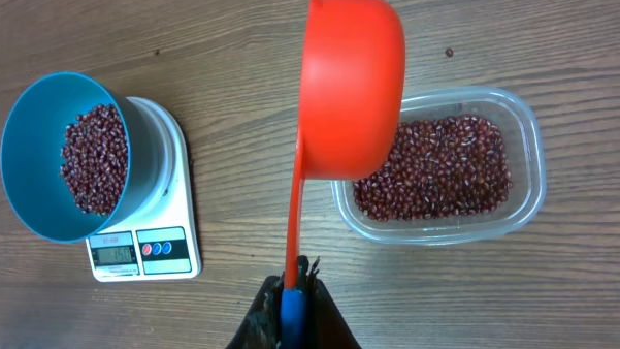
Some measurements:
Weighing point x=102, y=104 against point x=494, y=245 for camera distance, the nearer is point x=494, y=245.
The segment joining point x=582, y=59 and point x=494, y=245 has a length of 18 cm.
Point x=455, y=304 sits 33 cm from the camera.
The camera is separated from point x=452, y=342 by 33 cm.
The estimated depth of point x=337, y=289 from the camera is 36 cm.
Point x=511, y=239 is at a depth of 32 cm.
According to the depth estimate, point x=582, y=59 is 30 cm from the camera.
